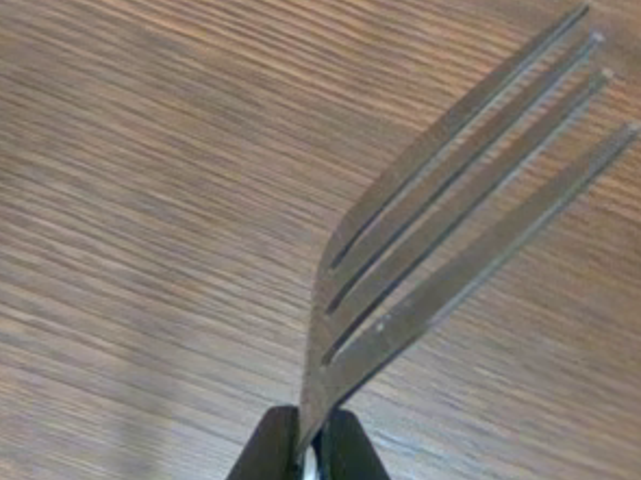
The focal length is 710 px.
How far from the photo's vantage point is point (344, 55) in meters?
0.20

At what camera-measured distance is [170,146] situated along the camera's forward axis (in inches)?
7.65

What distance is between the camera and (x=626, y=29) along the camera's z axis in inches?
7.94

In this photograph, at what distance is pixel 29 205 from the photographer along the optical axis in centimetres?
19.3

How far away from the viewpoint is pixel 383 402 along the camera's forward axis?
21.3 centimetres

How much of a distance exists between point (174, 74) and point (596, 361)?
0.15 meters

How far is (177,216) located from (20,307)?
0.167ft

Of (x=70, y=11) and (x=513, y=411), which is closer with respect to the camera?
(x=70, y=11)

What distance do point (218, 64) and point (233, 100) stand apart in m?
0.01

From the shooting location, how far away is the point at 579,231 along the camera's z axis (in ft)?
0.69

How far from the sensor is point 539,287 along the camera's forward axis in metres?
0.21

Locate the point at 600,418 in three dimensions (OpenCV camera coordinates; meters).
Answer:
(0.085, 0.054, 0.221)

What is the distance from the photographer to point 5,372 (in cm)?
20.0

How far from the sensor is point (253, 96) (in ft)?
0.64

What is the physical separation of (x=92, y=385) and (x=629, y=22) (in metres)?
0.19

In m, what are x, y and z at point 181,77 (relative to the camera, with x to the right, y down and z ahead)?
(-0.039, -0.045, 0.192)

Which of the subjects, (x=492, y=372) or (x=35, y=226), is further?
(x=492, y=372)

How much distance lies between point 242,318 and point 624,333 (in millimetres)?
115

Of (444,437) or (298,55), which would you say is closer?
(298,55)

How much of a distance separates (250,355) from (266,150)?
0.06 m

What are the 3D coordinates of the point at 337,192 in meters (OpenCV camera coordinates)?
(0.005, -0.014, 0.201)
